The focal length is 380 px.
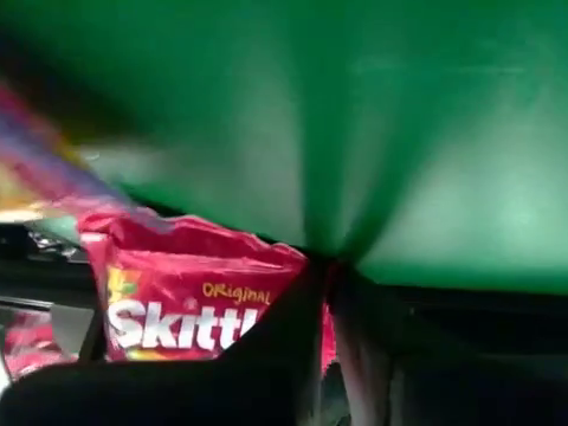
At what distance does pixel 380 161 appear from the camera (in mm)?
60

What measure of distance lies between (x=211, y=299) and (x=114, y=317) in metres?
0.026

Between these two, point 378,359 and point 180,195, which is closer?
point 378,359

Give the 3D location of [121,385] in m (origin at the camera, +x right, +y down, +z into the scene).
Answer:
(-0.015, 0.016, 0.036)

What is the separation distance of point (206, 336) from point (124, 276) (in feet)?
0.088

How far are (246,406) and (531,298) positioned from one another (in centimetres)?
10.3

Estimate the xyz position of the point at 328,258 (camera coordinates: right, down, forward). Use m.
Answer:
(0.013, 0.013, 0.108)

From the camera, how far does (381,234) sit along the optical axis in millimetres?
86

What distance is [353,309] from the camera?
8.0cm

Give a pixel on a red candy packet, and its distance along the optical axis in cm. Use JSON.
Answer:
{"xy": [194, 314], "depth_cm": 10.4}

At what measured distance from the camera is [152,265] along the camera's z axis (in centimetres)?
10.3

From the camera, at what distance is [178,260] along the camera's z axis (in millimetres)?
103

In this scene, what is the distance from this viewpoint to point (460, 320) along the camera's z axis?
0.113m

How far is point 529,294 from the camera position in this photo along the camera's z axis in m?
0.105

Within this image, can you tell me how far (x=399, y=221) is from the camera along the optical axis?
78 mm

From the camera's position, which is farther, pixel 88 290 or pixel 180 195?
pixel 88 290

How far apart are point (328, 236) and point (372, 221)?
0.049ft

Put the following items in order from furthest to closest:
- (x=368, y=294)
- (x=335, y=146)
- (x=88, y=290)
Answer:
(x=88, y=290), (x=368, y=294), (x=335, y=146)
